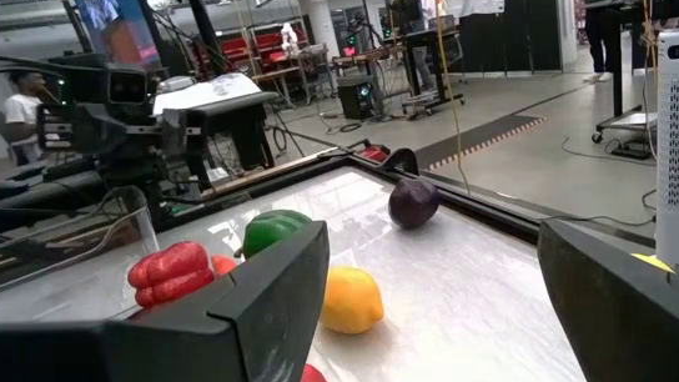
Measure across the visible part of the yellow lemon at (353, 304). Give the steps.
Actual size ≈ 5.4 cm
Endpoints: (349, 334), (359, 269)
Size in the image = √((359 − 349)² + (334 − 269)²) = 66 px
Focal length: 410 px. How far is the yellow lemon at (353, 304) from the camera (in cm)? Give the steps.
Depth = focal length × actual size ÷ size in the image = 410 × 5.4 ÷ 66 = 33.5 cm
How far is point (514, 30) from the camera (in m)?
6.10
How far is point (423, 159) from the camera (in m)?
3.75
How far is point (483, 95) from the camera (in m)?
5.85
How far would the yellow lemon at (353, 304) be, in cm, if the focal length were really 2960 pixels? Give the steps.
Depth = focal length × actual size ÷ size in the image = 2960 × 5.4 ÷ 66 = 242.2 cm
